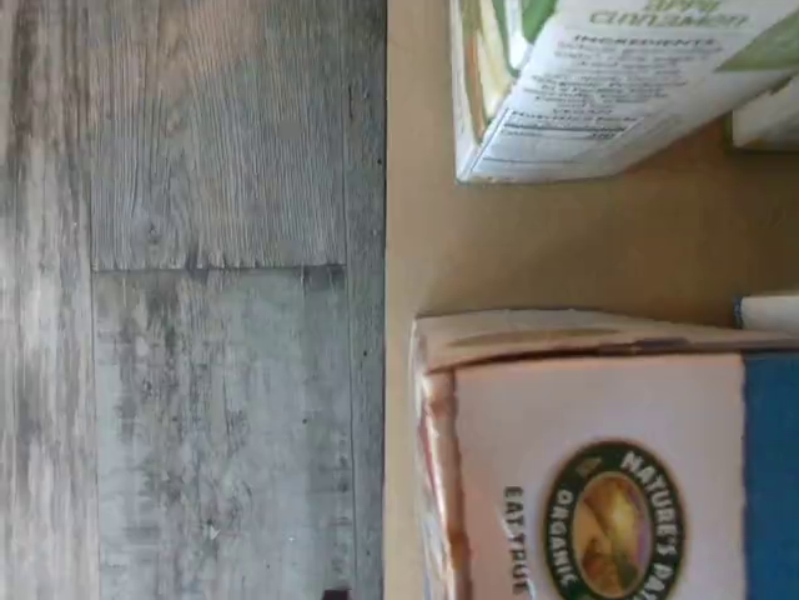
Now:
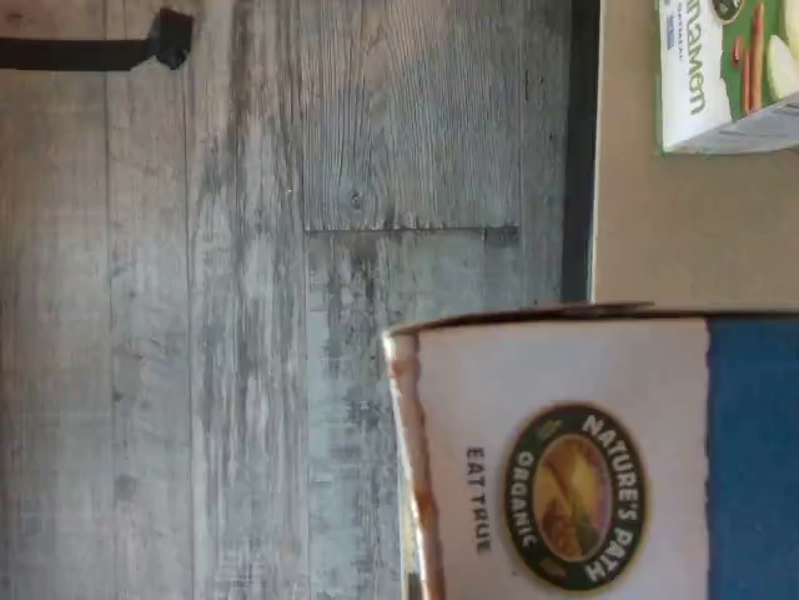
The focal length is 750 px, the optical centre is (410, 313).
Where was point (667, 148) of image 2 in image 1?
[460, 176]
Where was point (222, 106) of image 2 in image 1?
[1, 130]
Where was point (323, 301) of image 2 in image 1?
[115, 353]
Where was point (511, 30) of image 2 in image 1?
[331, 36]
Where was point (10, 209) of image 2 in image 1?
out of view
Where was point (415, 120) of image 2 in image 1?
[221, 142]
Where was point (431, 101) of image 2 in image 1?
[239, 120]
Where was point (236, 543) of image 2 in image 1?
out of view
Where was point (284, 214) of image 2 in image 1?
[69, 251]
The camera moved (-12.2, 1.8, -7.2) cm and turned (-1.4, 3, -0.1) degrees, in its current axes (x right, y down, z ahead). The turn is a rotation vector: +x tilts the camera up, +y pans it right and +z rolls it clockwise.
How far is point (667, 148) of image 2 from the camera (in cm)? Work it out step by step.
In image 1: (460, 176)
Lens distortion: small
Corrected for the turn = (460, 176) rotated by (1.4, -3, 0.1) degrees = (421, 157)
Parallax in x = 421 − 667 = -246 px
Pixels from centre = 421 − 410 = 11 px
Depth = (focal length × move right − pixels from centre × move ahead) ÷ parallax = (750 × (-12.2) − 11 × (-7.2)) ÷ (-246) = (-9150 − (-79.2)) ÷ (-246) = -9070.8 ÷ (-246) = 36.9 cm
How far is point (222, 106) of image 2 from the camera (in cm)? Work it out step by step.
In image 1: (1, 130)
Lens distortion: small
Corrected for the turn = (1, 130) rotated by (1.4, -3, 0.1) degrees = (-54, 104)
Parallax in x = -54 − 222 = -276 px
Pixels from centre = -54 − 410 = -464 px
Depth = (focal length × move right − pixels from centre × move ahead) ÷ parallax = (750 × (-12.2) − (-464) × (-7.2)) ÷ (-276) = (-9150 − 3340.8) ÷ (-276) = -12490.8 ÷ (-276) = 45.3 cm
